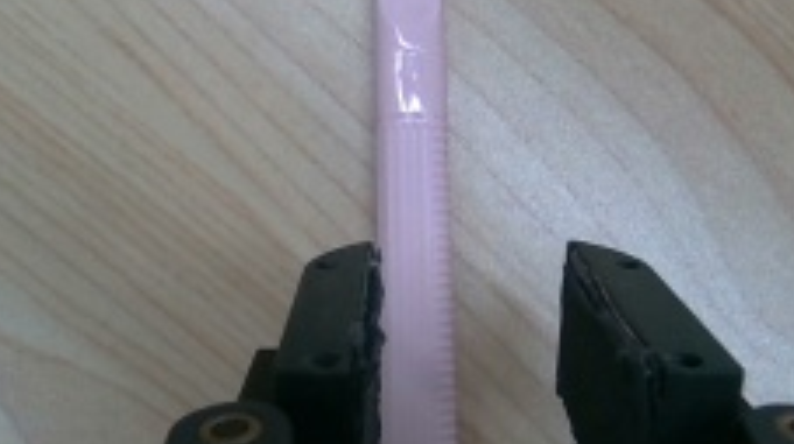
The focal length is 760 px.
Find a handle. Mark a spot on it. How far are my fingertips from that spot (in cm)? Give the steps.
Where the fingertips would meet: pixel (464, 305), depth ≈ 11.2 cm
Handle: pixel (414, 190), depth ≈ 13.4 cm
Forward = object depth − fingertip depth = 13.4 − 11.2 = 2.2 cm
Right of the fingertips ≈ -0.7 cm
Down from the fingertips ≈ -1.9 cm
Total distance = √(forward² + right² + down²) = √(2.2² + (-0.7)² + (-1.9)²) = 3.0 cm
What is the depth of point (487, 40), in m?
0.14
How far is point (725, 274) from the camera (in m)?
0.13
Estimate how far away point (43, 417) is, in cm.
13.5
